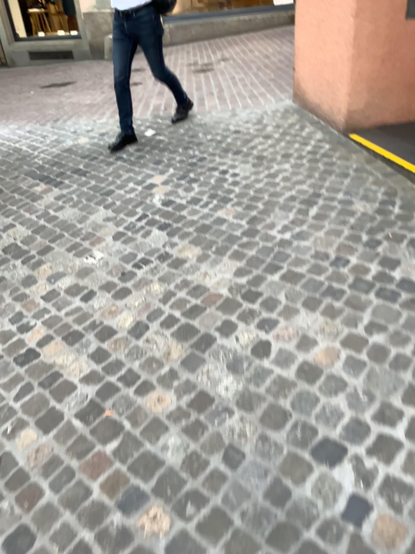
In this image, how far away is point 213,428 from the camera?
157cm

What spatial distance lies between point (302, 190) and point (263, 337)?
117cm

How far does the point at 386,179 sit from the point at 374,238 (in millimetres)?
619

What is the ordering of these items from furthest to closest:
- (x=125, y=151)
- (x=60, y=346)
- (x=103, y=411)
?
(x=125, y=151) > (x=60, y=346) > (x=103, y=411)

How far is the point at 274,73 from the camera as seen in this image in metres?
4.68

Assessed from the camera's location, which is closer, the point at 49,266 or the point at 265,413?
the point at 265,413

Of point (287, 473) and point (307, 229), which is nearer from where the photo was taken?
point (287, 473)

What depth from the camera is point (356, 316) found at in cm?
186

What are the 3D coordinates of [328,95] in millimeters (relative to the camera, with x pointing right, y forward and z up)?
(915, 3434, 1317)

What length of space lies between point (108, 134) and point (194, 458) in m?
3.11

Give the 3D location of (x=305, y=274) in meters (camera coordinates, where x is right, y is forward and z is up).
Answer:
(0.45, 2.11, -0.02)

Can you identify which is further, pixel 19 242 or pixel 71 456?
pixel 19 242

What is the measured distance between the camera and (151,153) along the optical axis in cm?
343

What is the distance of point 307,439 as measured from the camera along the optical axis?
148 cm

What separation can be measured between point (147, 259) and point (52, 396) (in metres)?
0.88

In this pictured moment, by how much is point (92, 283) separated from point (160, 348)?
2.06 feet

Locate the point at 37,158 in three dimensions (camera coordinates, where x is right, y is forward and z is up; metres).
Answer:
(-1.38, 3.73, 0.92)

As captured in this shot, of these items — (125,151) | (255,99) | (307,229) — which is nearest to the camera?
(307,229)

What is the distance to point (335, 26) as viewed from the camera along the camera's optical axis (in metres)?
3.18

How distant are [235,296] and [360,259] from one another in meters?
0.61

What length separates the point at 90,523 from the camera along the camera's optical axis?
1380mm

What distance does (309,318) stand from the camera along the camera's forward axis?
1895 mm

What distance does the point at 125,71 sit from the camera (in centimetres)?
371
